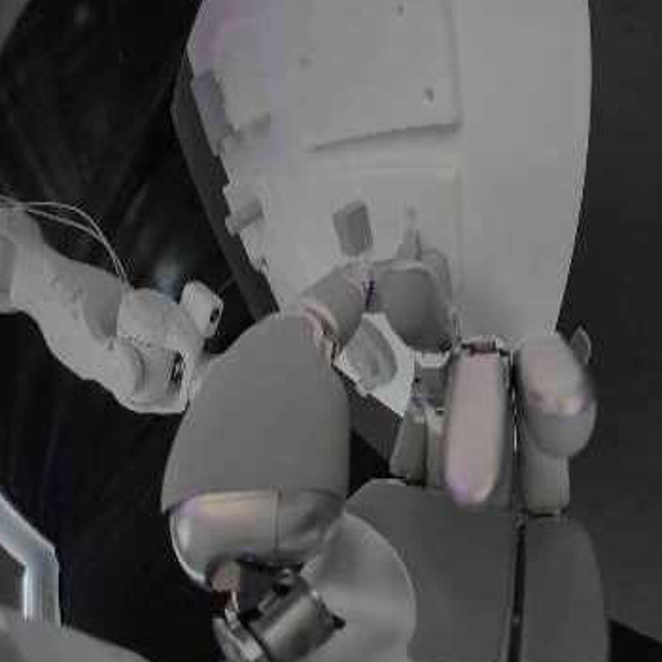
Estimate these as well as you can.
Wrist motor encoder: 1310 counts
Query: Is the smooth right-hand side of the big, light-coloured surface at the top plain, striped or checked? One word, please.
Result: Plain
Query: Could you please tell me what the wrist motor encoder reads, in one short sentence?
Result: The wrist motor encoder reads 1310 counts.
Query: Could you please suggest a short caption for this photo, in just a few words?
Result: Robot hand at a pale panel
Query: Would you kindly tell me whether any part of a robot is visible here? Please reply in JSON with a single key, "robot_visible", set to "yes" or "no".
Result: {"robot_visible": "yes"}
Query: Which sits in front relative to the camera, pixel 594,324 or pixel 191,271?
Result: pixel 594,324
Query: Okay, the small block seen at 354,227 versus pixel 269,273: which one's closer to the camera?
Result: the small block seen at 354,227
